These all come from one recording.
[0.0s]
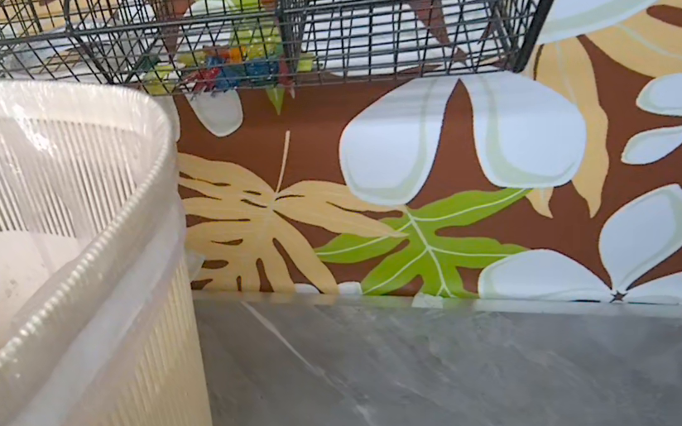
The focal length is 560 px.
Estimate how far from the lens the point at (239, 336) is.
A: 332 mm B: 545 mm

B

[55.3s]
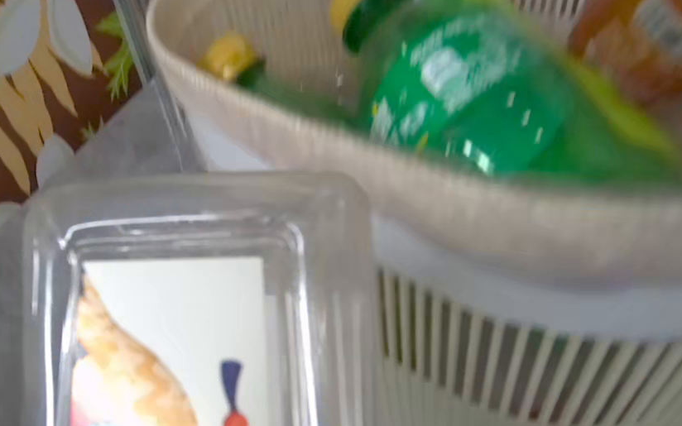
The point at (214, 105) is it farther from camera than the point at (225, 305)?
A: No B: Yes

B

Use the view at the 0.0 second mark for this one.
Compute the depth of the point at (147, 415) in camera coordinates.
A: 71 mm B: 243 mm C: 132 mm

B

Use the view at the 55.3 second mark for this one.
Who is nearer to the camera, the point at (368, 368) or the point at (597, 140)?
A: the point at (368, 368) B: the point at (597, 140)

A

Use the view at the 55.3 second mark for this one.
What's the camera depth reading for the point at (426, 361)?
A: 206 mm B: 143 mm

A

